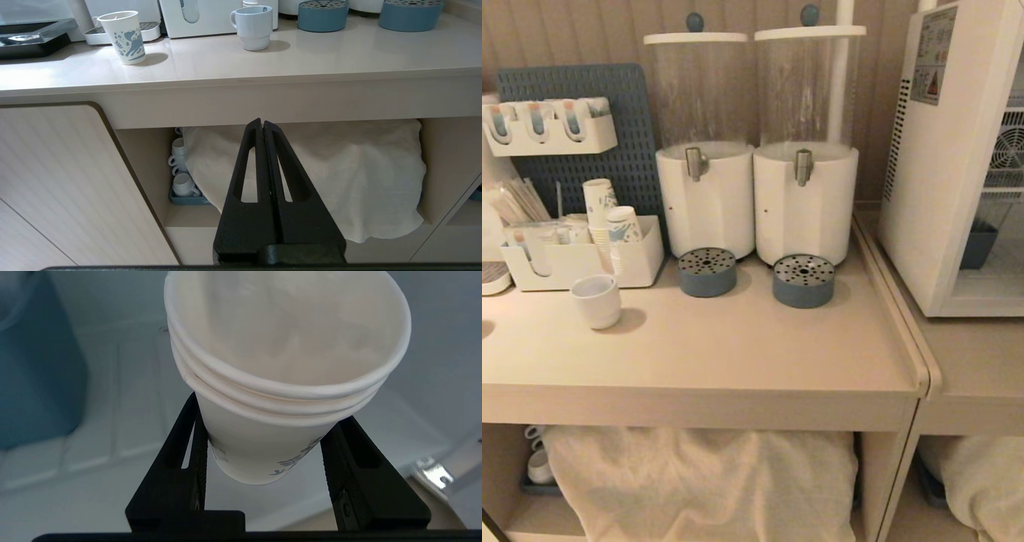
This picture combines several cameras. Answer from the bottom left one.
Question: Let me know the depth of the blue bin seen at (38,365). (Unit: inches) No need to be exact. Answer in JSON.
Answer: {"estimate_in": 5}

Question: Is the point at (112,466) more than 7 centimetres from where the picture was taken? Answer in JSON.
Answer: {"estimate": true}

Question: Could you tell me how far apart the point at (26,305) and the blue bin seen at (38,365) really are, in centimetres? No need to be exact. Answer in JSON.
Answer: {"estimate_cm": 3}

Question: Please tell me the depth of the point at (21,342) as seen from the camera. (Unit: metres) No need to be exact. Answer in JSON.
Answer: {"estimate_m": 0.12}

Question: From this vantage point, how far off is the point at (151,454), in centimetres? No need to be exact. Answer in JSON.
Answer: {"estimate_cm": 16}

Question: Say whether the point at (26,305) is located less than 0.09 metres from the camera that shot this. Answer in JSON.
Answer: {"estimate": false}

